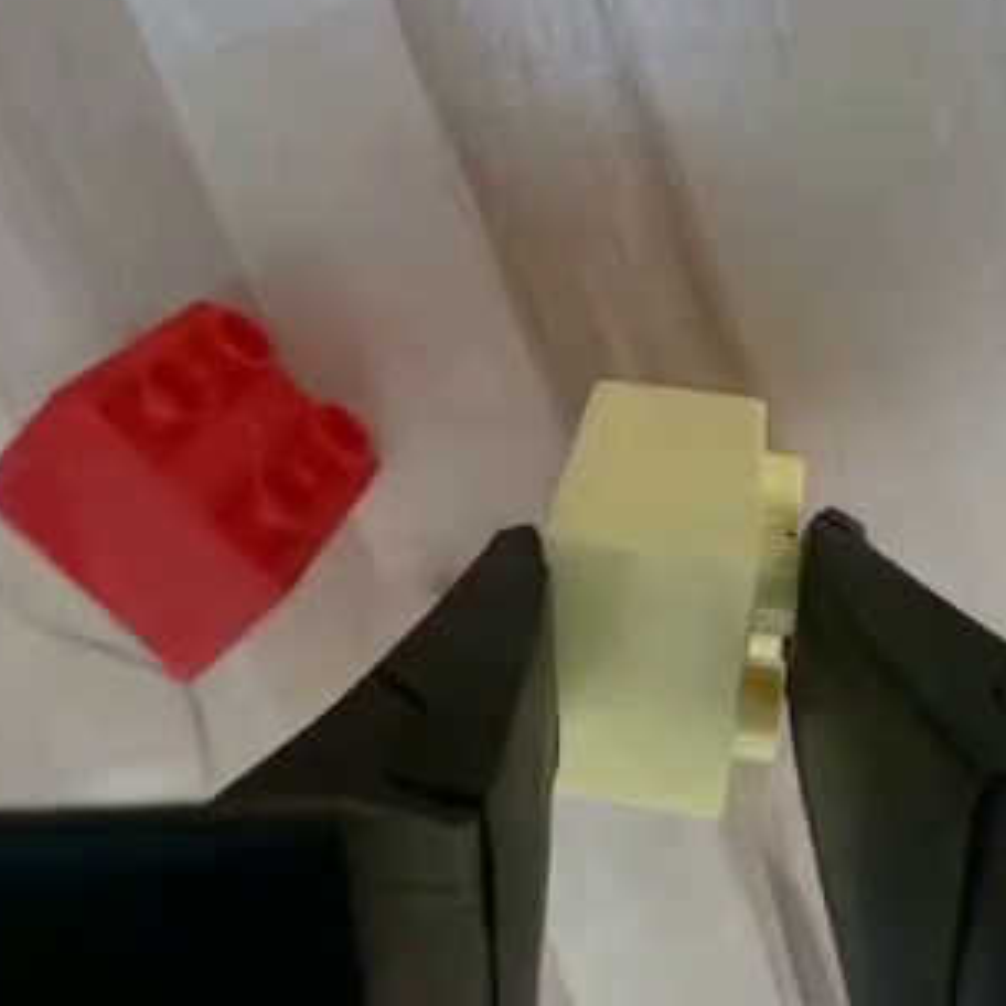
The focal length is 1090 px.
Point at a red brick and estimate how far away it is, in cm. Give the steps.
Location: (177, 488)
Edge pixels: (78, 374), (297, 577)
Size in the image = √((297 − 78)² + (577 − 374)²) = 299 px
True size ≈ 3.1 cm
Distance = focal length × true size / size in the image = 1090 × 3.1 / 299 = 11.3 cm
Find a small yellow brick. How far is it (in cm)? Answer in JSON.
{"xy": [653, 594], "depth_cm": 9.9}
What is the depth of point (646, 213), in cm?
12.3
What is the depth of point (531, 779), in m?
0.079
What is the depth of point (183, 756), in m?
0.169
